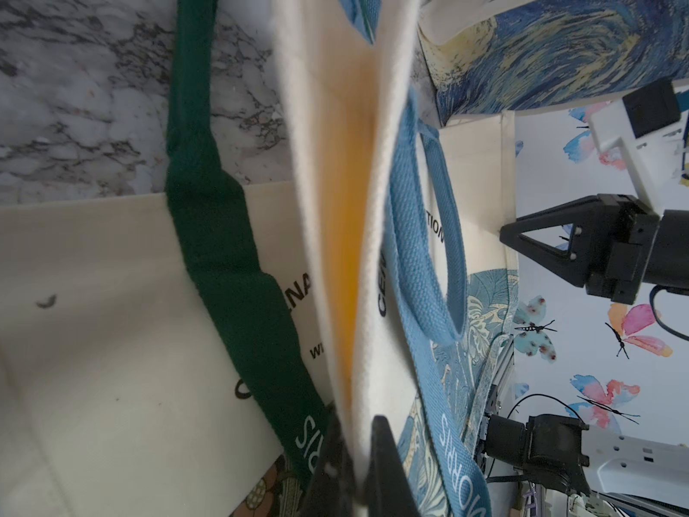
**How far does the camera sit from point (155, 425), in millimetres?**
124 mm

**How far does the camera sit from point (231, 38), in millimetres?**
157 mm

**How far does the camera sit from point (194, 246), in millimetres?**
137 mm

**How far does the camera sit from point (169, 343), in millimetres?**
129 mm

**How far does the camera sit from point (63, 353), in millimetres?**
104 mm

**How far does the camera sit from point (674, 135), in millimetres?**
185 mm

